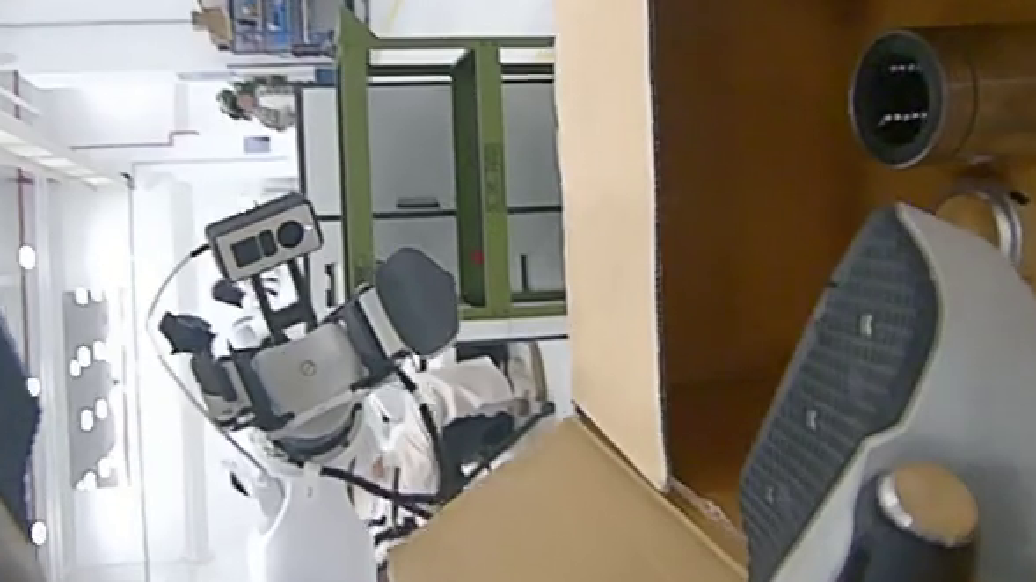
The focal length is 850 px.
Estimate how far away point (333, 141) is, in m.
2.061
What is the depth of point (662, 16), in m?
0.400
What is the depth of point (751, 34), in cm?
40.8
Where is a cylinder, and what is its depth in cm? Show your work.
Position in the image: (929, 92)
Opposite edges: (977, 25), (985, 158)
Apparent span = sqrt((985 - 977)**2 + (158 - 25)**2) = 133 px
Actual span ~ 4.6 cm
Distance = focal length * actual span / apparent span = 850 * 4.6 / 133 = 29.4 cm
